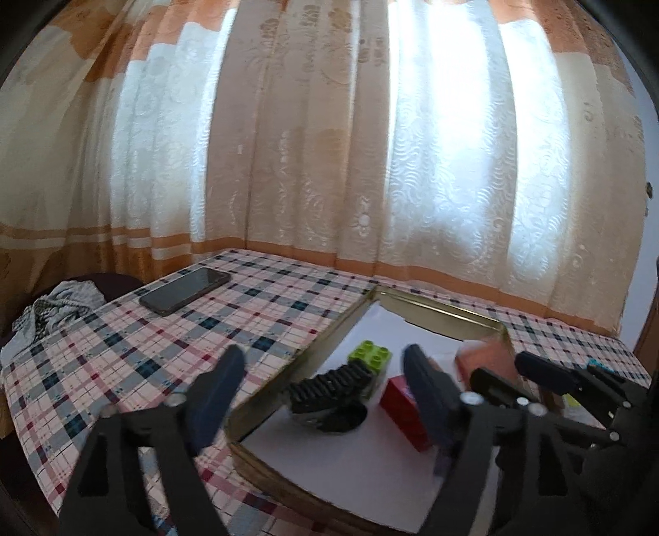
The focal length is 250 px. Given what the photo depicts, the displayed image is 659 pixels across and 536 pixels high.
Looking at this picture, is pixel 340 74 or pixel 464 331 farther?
pixel 340 74

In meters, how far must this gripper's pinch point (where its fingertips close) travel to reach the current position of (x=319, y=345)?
0.094

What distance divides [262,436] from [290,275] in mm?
350

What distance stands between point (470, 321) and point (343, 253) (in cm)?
29.9

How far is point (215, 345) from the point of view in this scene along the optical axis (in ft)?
0.854

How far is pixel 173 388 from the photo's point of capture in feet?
0.620

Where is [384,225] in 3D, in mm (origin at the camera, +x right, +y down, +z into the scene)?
(122, -110, 472)

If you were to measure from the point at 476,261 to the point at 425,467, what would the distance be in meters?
0.419

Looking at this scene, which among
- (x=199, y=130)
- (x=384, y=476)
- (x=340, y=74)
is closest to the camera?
(x=384, y=476)

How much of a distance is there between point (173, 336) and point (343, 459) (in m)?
0.232

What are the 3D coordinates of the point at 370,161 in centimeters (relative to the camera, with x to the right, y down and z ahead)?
(9.1, -22.3, 42.5)

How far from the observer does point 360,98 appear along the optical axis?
1.244 ft

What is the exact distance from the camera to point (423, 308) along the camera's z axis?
1.085ft

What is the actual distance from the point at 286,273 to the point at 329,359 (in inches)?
10.34

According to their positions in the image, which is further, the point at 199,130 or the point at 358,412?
the point at 199,130

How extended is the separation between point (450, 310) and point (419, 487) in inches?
9.50

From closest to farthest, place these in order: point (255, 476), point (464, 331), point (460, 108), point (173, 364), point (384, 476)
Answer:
point (255, 476), point (384, 476), point (173, 364), point (464, 331), point (460, 108)

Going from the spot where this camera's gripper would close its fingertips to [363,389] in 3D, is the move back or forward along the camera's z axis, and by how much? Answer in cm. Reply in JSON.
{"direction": "forward", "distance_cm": 4.2}

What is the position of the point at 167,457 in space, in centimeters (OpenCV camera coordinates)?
(-4.0, 4.6, 4.4)

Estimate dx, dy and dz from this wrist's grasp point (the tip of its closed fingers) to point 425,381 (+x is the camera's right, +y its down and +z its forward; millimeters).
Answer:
(39, 2, -47)

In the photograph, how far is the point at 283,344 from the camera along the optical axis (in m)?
0.283

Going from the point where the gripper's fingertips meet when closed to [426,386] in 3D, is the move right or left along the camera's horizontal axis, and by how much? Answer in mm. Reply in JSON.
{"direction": "right", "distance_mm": 39}

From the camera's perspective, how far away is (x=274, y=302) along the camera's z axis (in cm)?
37.6

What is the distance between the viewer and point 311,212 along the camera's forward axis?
0.517 m

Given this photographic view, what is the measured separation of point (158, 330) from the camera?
0.263 m

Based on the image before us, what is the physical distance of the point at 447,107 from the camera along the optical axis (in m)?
0.353

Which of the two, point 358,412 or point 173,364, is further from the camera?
point 173,364
